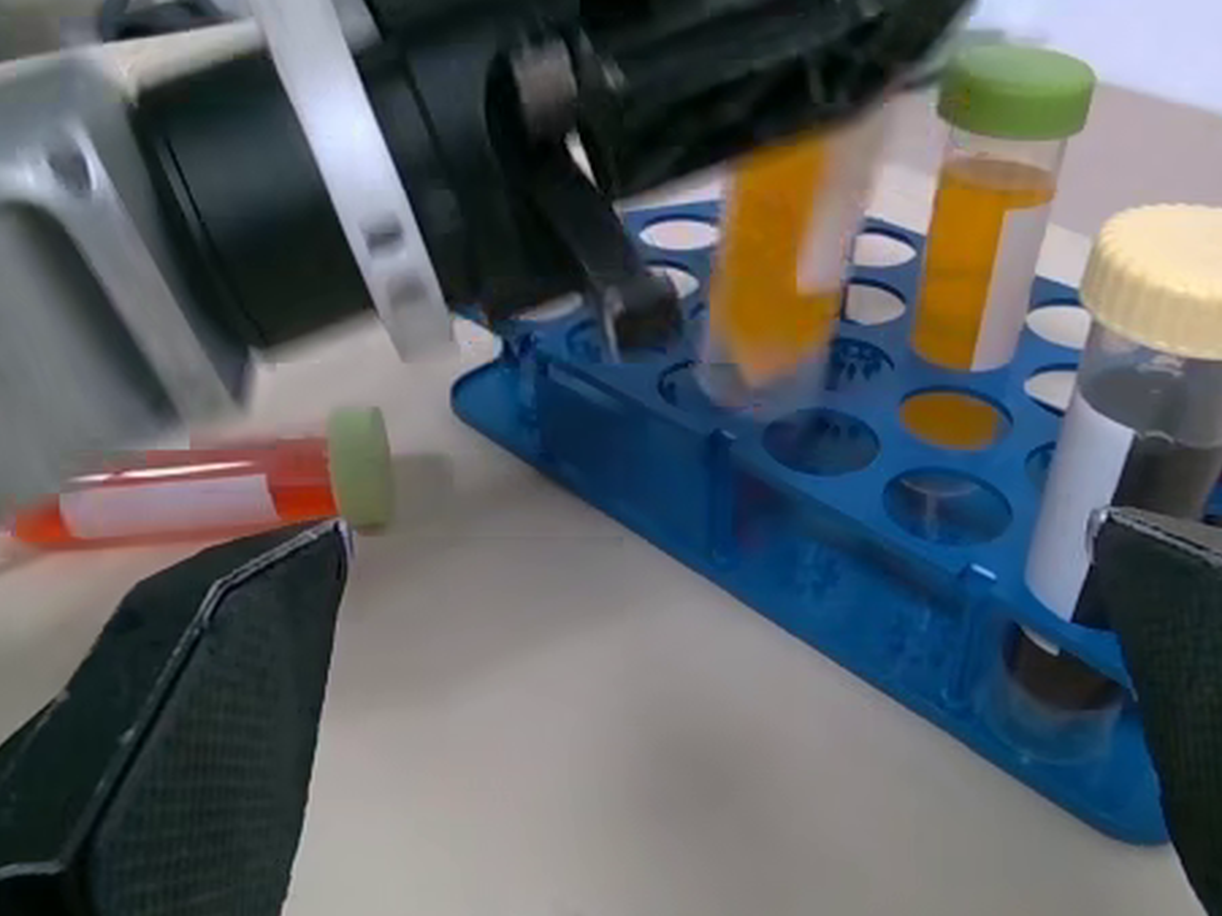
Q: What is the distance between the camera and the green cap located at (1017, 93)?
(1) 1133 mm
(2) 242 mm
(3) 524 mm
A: 2
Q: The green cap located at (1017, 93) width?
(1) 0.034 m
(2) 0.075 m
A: 1
